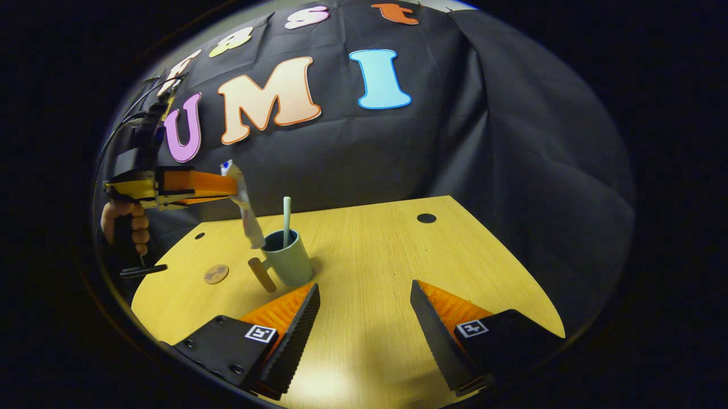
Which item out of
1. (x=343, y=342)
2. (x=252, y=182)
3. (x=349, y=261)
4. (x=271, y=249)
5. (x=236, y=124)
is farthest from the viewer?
(x=252, y=182)

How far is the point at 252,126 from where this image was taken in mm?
458

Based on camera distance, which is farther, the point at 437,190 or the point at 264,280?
the point at 437,190

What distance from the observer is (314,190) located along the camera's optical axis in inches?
23.14

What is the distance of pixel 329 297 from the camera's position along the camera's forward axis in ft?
0.867

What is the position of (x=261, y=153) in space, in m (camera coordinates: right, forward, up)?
(-0.345, 0.510, 0.212)

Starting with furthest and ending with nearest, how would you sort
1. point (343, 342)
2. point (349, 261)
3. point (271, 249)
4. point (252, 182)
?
point (252, 182), point (349, 261), point (271, 249), point (343, 342)

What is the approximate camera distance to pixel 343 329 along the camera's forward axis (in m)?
0.204

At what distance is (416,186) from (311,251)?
42.1cm

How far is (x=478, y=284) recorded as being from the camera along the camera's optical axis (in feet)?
0.782

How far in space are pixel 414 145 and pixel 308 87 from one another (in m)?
0.406

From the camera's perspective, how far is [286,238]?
298mm

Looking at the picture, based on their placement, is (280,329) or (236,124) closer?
(280,329)

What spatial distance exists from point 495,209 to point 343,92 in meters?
0.733

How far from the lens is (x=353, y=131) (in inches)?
19.92

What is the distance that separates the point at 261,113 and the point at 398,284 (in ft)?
2.128

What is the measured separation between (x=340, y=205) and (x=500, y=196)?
0.608 meters

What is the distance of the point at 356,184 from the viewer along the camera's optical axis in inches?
23.10

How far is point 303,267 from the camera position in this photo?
0.976ft

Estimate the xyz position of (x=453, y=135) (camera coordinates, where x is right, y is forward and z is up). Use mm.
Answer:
(307, 530, 289)

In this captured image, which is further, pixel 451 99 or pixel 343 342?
pixel 451 99

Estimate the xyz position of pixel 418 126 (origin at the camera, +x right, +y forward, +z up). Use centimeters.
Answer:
(17.0, 51.0, 29.7)

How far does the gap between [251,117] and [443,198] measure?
28.77 inches
